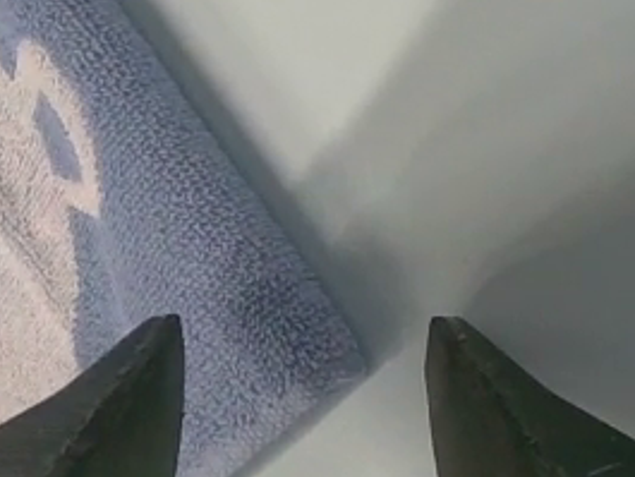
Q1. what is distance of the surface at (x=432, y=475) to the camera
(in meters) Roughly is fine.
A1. 0.15 meters, roughly.

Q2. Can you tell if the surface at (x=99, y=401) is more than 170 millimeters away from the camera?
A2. nope

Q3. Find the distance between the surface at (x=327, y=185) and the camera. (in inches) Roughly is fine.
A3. Its depth is about 6 inches.

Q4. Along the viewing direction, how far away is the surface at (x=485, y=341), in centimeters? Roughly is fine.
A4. Roughly 13 centimeters.

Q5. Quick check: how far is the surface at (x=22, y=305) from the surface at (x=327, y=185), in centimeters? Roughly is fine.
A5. I get 9 centimeters.

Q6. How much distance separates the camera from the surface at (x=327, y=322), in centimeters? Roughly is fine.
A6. About 16 centimeters from the camera.

